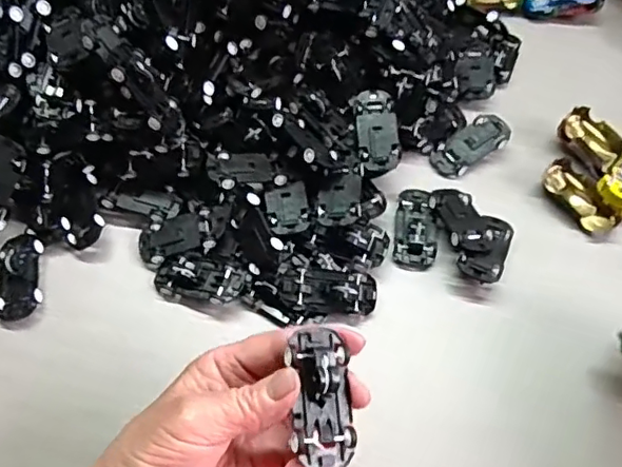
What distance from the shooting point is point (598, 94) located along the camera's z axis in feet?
1.657

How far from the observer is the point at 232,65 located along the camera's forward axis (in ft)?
1.477

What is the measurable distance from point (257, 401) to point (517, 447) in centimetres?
19.0

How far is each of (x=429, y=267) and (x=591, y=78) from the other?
9.40 inches

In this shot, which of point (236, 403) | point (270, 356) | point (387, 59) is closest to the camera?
point (236, 403)

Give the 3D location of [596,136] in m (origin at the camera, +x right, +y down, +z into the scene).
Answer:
(0.222, -0.075, 0.469)

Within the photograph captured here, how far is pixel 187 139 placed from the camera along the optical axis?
1.426ft

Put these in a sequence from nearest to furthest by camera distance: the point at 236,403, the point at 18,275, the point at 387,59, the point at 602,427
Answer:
the point at 236,403
the point at 602,427
the point at 18,275
the point at 387,59

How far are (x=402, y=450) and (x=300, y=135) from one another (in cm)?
22.4

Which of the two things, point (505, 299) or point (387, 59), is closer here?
point (505, 299)

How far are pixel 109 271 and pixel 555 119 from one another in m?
0.367

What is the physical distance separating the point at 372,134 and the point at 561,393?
0.219m

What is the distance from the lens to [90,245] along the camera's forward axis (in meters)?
0.418

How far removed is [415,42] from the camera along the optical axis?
47.8 cm

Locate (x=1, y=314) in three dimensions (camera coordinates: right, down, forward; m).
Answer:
(-0.209, 0.055, 0.393)

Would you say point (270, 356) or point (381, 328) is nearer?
point (270, 356)

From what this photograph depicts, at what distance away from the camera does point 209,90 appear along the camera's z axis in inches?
17.01

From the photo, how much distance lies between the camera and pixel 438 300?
41.2 cm

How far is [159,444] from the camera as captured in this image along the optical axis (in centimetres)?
25.6

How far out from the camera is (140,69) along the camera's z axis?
1.288 ft

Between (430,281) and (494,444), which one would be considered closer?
(494,444)

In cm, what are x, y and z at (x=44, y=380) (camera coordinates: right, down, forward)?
(-17.2, 9.5, 37.4)

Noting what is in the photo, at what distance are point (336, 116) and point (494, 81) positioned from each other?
0.481 ft
